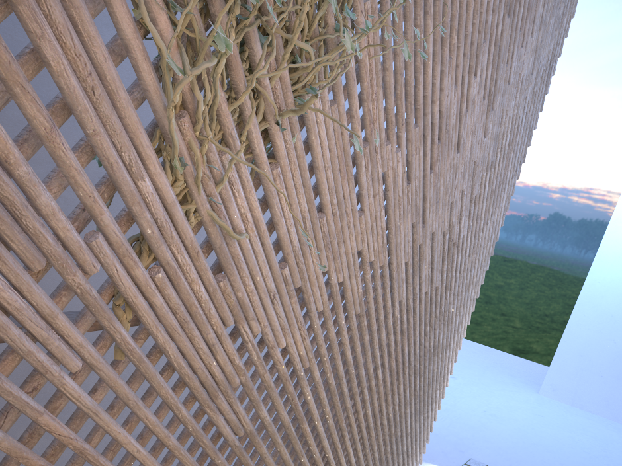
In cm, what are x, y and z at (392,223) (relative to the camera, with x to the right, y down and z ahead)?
(34, -3, 244)

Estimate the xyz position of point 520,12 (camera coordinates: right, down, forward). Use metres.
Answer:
(1.03, -1.01, 3.27)

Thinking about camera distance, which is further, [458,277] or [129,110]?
[458,277]

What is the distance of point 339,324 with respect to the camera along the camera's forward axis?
2222 mm

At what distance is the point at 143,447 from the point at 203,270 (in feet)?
1.61

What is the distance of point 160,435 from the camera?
1.33m

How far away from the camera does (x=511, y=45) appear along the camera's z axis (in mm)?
3300

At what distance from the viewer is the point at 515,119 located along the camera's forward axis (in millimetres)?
3924

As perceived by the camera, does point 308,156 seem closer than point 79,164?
No

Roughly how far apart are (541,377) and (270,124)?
9.50m

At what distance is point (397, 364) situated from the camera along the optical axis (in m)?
3.13

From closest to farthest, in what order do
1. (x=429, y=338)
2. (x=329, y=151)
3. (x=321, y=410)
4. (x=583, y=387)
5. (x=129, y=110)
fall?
1. (x=129, y=110)
2. (x=329, y=151)
3. (x=321, y=410)
4. (x=429, y=338)
5. (x=583, y=387)

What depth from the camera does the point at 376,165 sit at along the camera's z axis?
213 centimetres

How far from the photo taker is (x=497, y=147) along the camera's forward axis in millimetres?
3710

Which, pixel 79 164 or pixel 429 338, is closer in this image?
pixel 79 164

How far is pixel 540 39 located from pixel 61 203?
9.38 ft

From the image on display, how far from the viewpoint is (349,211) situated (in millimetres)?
2036

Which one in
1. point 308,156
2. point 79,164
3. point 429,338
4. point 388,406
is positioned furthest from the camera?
point 308,156

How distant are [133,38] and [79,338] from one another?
0.52 metres

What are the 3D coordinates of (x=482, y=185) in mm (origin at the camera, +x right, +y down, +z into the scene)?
(1035, -260, 3627)

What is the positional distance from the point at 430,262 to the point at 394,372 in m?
0.62

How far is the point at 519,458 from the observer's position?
213 inches

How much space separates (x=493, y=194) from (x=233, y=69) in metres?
3.00
